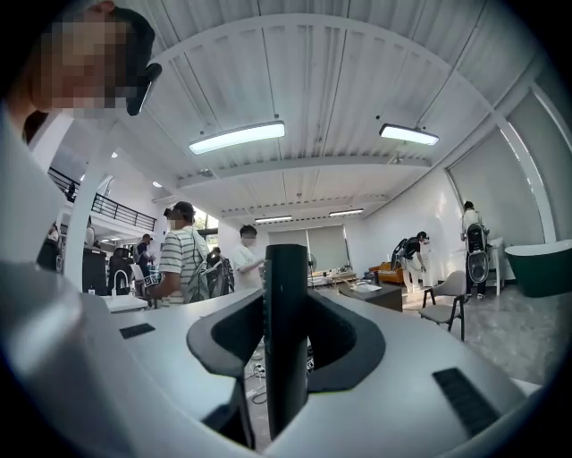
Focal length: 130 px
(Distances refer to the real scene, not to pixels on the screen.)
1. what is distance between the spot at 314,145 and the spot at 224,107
1.436m
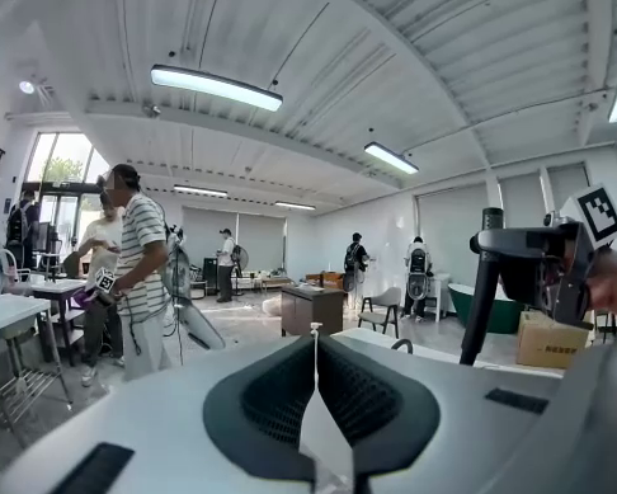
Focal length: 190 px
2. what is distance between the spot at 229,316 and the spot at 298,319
1.823m
